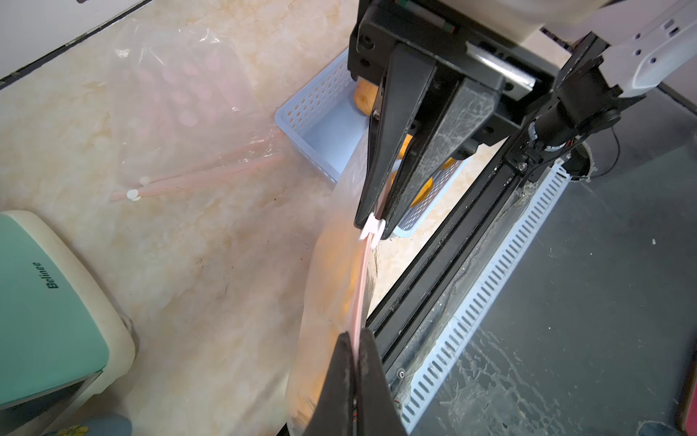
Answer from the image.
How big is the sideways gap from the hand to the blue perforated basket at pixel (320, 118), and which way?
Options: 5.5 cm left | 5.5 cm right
5.5 cm left
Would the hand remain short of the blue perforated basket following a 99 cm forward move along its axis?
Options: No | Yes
No
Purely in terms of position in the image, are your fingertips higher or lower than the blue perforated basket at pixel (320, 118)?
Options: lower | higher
lower
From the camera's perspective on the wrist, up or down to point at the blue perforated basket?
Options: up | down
up
